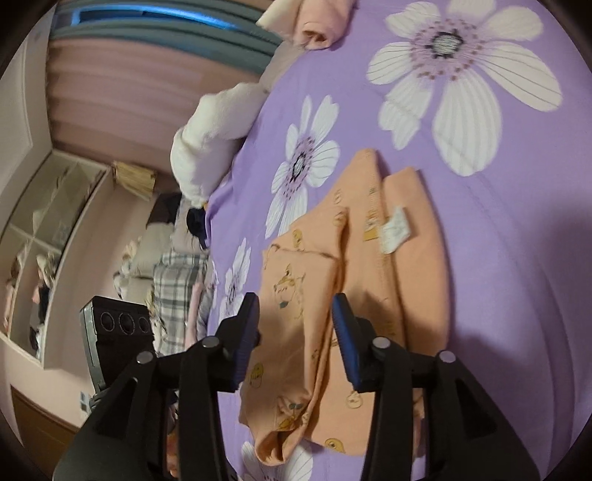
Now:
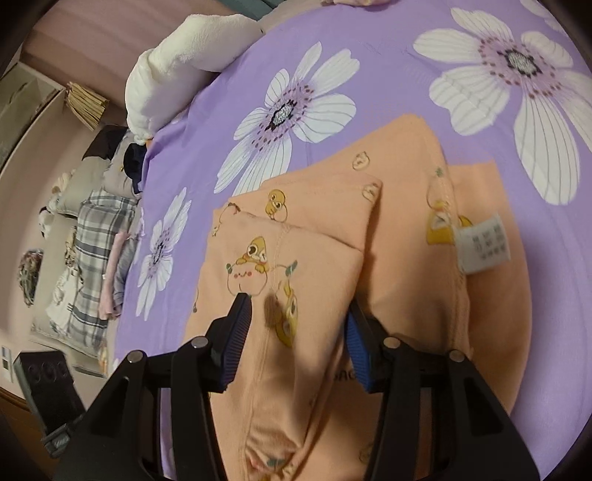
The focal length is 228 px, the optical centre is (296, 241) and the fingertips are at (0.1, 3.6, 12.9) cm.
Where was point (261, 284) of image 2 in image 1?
[292, 293]
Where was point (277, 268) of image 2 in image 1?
[297, 280]
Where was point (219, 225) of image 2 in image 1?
[266, 261]
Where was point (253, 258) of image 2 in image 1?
[288, 277]
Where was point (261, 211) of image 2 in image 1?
[291, 246]
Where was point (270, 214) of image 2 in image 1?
[296, 246]
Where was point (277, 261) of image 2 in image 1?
[297, 275]
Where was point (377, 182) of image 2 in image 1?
[343, 210]
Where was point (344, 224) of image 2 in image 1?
[328, 244]
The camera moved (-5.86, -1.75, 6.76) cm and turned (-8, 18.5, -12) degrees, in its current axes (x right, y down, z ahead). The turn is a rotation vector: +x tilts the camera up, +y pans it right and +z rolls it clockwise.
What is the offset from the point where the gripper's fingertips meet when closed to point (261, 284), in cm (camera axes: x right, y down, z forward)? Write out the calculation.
Same point in image 1: (292, 293)
Lens distortion: small
With the camera's turn undone = (292, 293) rotated by (8, -18.5, 12) degrees = (208, 253)
Parallax in x = 208 - 261 = -53 px
Pixels from centre = 208 - 296 = -88 px
Depth = (focal length * move right - pixels from centre * move ahead) / parallax = (228 * (-5.86) - (-88) * 6.76) / (-53) = (-1336.08 - (-594.88)) / (-53) = -741.2 / (-53) = 14.0 cm
Right of the camera = (x - centre x) * depth / focal length = (261 - 296) * 14.0 / 228 = -2.1 cm
Down from the camera = (y - centre y) * depth / focal length = (284 - 241) * 14.0 / 228 = 2.6 cm
From the fingertips = (right, down, depth) - fingertips = (-2.1, 2.6, 14.0) - (0.1, 3.6, 12.9) = (-2.2, -1.0, 1.1) cm
Would the fingertips close on that exact spot? maybe
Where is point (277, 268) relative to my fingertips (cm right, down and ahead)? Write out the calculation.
Same point in image 1: (297, 280)
Lens distortion: small
With the camera's turn undone = (297, 280) rotated by (8, -18.5, 12) degrees = (216, 240)
Parallax in x = 216 - 277 = -61 px
Pixels from centre = 216 - 296 = -80 px
Depth = (focal length * move right - pixels from centre * move ahead) / parallax = (228 * (-5.86) - (-80) * 6.76) / (-61) = (-1336.08 - (-540.8)) / (-61) = -795.28 / (-61) = 13.0 cm
Right of the camera = (x - centre x) * depth / focal length = (277 - 296) * 13.0 / 228 = -1.1 cm
Down from the camera = (y - centre y) * depth / focal length = (268 - 241) * 13.0 / 228 = 1.5 cm
From the fingertips = (right, down, depth) - fingertips = (-1.1, 1.5, 13.0) - (0.1, 3.6, 12.9) = (-1.2, -2.1, 0.1) cm
Would the fingertips close on that exact spot? no
